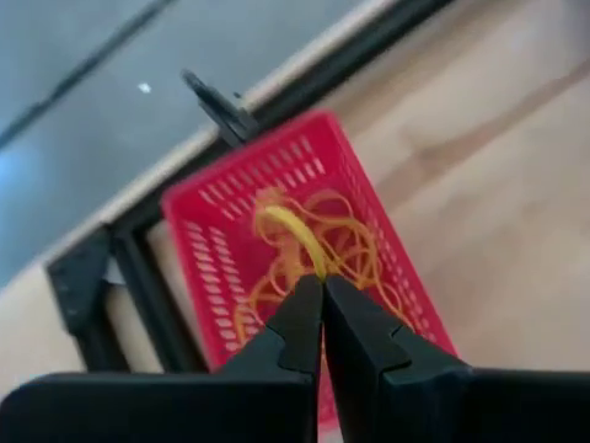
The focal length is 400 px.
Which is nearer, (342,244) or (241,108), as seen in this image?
(342,244)

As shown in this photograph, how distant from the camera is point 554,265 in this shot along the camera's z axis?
0.221 meters

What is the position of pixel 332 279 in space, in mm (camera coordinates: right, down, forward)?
(9, 15, 101)

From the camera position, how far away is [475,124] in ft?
0.825

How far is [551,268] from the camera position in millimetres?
221

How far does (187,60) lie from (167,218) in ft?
4.628

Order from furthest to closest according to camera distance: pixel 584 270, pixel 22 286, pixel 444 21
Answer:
pixel 22 286 → pixel 444 21 → pixel 584 270

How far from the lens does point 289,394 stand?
3.4 cm

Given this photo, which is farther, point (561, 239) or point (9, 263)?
point (9, 263)

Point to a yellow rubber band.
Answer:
(288,231)

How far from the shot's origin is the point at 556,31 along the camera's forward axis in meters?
0.250

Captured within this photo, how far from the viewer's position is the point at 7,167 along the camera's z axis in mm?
1632

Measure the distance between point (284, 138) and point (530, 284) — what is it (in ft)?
0.525

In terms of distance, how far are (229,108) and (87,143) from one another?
148.1 cm

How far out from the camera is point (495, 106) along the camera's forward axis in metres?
0.250

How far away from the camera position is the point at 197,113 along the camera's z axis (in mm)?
1398

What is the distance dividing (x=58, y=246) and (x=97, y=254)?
0.161 ft

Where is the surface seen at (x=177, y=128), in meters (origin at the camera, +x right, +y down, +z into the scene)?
(-0.419, -0.330, 1.410)
